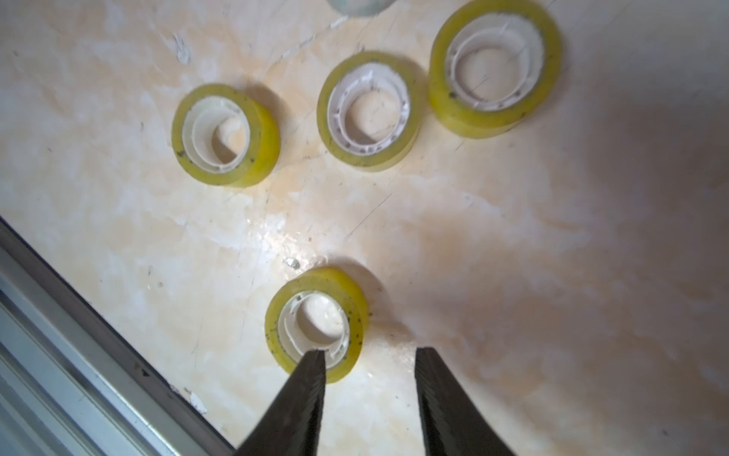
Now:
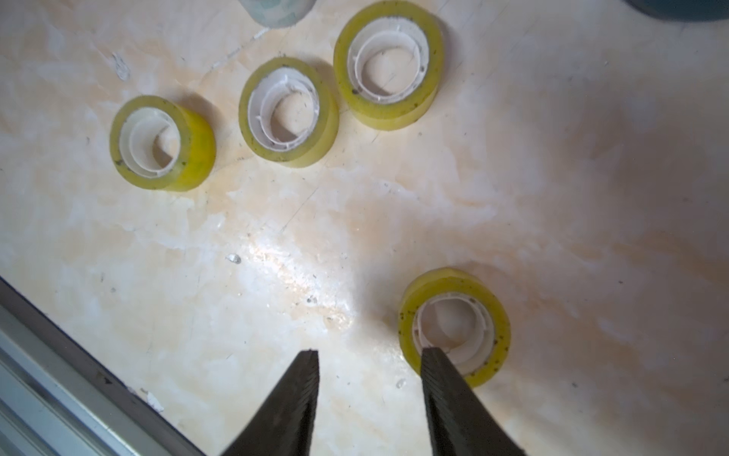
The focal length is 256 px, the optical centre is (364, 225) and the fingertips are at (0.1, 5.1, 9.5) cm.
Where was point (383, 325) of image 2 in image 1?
[452, 348]
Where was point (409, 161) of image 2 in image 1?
[496, 174]
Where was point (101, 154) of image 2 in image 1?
[156, 142]
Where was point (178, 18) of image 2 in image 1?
[247, 0]
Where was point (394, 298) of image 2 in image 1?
[467, 321]
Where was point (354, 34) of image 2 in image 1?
[456, 30]
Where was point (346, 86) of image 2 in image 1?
[442, 88]
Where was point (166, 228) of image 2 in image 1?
[221, 225]
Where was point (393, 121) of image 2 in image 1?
[490, 130]
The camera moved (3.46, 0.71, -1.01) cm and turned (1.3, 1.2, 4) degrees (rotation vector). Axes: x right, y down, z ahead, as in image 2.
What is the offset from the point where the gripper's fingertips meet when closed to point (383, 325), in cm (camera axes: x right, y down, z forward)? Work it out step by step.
Match in image 1: (452, 348)
Lens distortion: small
Without the rotation = (452, 348) rotated by (-1.3, -1.2, -4) degrees = (456, 348)
Shift in x = 456 - 383 = 73 px
Pixels from centre = 456 - 364 = 92 px
Depth = (focal length × move right - pixels from centre × move ahead) / shift = (256 × 3.46 - 92 × (-1.01)) / 73 = (885.76 - (-92.92)) / 73 = 978.68 / 73 = 13.4 cm
Right of the camera ≈ 1.0 cm
Down from the camera ≈ 4.8 cm
Offset = (right, down, depth) - fingertips = (1.0, 4.8, 13.4) - (0.1, 5.1, 9.5) = (0.9, -0.3, 3.9) cm
Is that point where the fingertips would close? no
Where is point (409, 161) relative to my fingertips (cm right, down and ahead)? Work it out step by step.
Match in image 1: (496, 174)
Lens distortion: small
Without the rotation = (496, 174) rotated by (-1.3, -1.2, -4) degrees = (485, 172)
Shift in x = 485 - 409 = 76 px
Pixels from centre = 485 - 364 = 121 px
Depth = (focal length × move right - pixels from centre × move ahead) / shift = (256 × 3.46 - 121 × (-1.01)) / 76 = (885.76 - (-122.21)) / 76 = 1007.97 / 76 = 13.3 cm
Right of the camera ≈ 2.3 cm
Down from the camera ≈ -3.1 cm
Offset = (right, down, depth) - fingertips = (2.3, -3.1, 13.3) - (0.1, 5.1, 9.5) = (2.2, -8.2, 3.8) cm
Is that point where the fingertips would close? no
